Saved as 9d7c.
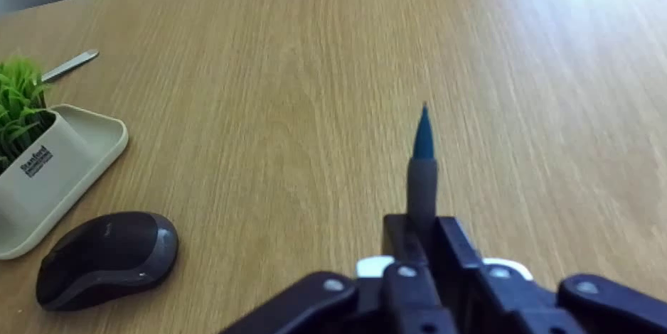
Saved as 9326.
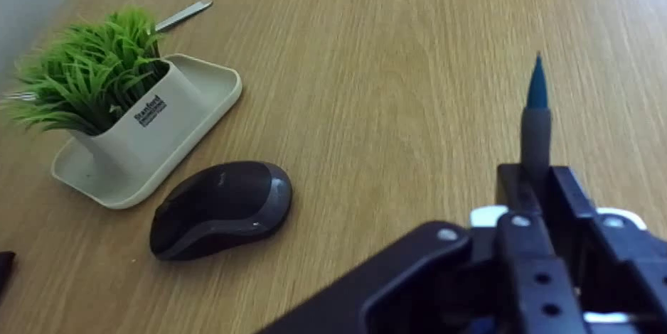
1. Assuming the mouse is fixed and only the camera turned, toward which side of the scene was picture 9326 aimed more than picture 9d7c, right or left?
left
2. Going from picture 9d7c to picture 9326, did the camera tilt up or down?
down
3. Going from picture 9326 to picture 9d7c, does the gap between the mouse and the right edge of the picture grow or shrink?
grow
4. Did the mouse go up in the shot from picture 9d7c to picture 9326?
yes
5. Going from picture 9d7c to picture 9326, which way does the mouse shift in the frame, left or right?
right
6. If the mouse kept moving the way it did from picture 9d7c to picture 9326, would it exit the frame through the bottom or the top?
the top
